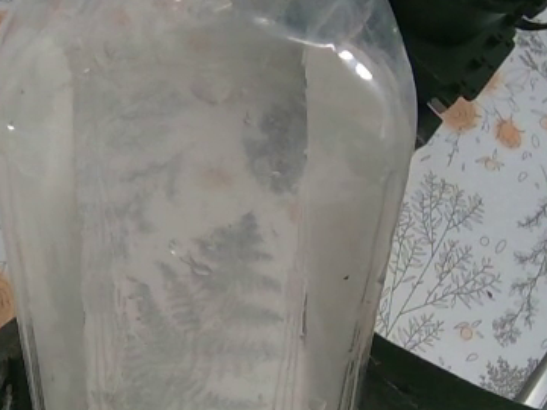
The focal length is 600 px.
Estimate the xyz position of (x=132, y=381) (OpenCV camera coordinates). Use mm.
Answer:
(-21, 26, 85)

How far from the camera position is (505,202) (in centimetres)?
41.5

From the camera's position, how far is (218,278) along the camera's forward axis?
0.264 ft

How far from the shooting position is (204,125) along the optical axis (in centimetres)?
7.5

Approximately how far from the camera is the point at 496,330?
378mm

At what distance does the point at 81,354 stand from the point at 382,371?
0.150ft

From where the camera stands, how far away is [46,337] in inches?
3.38

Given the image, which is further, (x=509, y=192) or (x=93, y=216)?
(x=509, y=192)

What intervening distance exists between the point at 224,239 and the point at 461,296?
0.328 meters

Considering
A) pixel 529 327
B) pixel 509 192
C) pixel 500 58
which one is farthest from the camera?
pixel 509 192

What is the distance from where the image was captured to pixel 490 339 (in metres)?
0.375

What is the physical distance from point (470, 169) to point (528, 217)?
48 mm

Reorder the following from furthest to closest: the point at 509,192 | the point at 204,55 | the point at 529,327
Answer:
the point at 509,192 > the point at 529,327 > the point at 204,55

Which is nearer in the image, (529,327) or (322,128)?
(322,128)

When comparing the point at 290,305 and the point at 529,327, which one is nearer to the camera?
the point at 290,305

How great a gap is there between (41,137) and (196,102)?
0.82 inches

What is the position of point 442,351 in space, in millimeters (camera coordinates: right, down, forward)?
(98, 86, 363)

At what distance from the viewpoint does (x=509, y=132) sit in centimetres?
43.7

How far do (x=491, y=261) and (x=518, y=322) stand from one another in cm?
4.0

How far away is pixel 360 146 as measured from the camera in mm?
80

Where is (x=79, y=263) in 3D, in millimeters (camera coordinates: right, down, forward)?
(-27, 8, 79)

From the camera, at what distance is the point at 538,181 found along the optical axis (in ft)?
1.406

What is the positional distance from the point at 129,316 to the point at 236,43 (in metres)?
0.039
